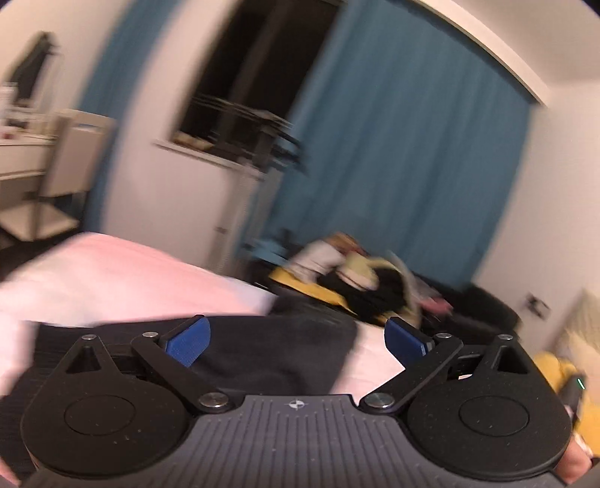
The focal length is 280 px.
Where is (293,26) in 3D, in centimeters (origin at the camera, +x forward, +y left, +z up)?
(140.6, 2.4, 147.1)

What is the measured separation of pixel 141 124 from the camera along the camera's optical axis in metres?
1.447

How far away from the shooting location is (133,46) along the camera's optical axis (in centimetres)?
119.2

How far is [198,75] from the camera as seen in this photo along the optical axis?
1444mm

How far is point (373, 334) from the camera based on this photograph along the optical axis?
2.284 ft

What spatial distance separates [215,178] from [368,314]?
45.06 inches

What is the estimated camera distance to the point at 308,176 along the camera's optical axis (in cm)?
156.9

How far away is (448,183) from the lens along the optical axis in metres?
1.640

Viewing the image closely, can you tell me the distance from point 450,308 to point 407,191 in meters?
0.848

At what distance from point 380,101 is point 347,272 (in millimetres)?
1036

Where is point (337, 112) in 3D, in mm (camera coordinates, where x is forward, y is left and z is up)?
(1462, -234, 796)

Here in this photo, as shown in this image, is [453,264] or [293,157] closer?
[293,157]

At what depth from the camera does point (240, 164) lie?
1.593m

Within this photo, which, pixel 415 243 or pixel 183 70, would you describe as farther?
pixel 415 243

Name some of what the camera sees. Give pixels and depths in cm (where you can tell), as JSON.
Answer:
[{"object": "dark garment", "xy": [278, 349]}, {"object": "pastel bed cover", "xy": [112, 277], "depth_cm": 45.2}]

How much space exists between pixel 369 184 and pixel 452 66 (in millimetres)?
1078

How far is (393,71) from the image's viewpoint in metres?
1.395

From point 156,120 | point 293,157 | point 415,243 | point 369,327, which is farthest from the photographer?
point 415,243
